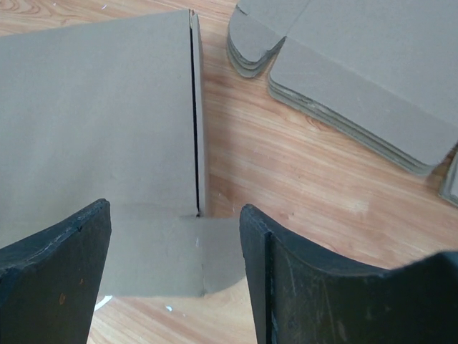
how much further does the gripper need to advance to be level with the cardboard at (x=68, y=128)
In centimetres, please.
11.7cm.
The cardboard at (x=68, y=128), left or right of the fingertips, and how much, in centimetres?
Left: 9.8cm.
